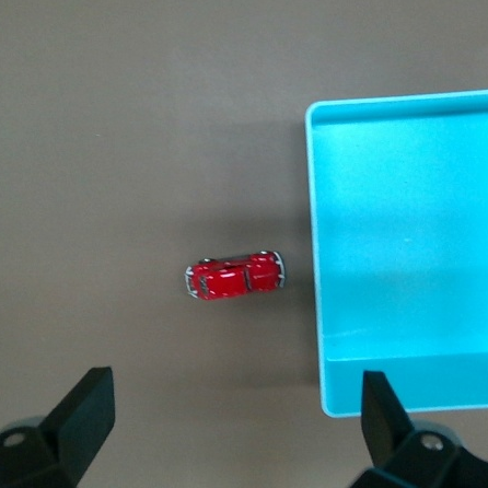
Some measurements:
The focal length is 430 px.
Answer: to be horizontally centred in the photo, the blue box @ (x=438, y=189) moves left.
Which way the glossy red car moves to reach the blue box @ (x=438, y=189), left or right in the image: right.
Gripper direction (vertical, image) to get away from the blue box @ (x=438, y=189): down.
